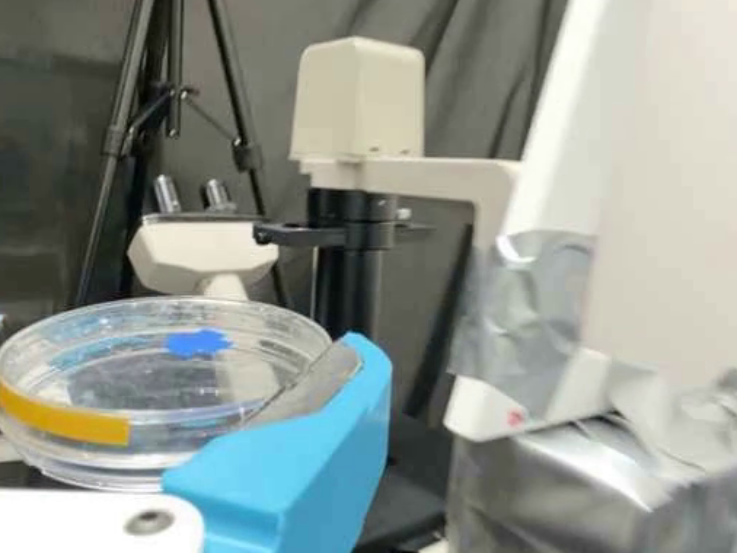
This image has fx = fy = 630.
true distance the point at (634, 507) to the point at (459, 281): 0.953m
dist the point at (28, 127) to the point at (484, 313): 0.646m
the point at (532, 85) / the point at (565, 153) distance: 0.889m
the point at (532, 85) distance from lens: 1.103m
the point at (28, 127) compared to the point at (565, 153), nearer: the point at (565, 153)
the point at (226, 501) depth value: 0.071m
